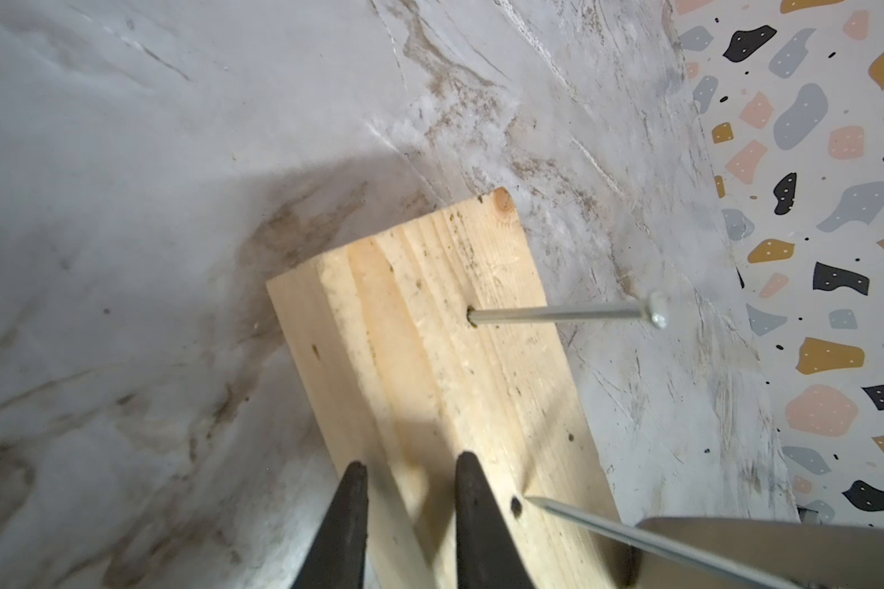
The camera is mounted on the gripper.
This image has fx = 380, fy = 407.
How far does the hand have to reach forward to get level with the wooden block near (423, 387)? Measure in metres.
Approximately 0.008 metres.
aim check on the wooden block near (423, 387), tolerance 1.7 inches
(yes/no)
Yes.
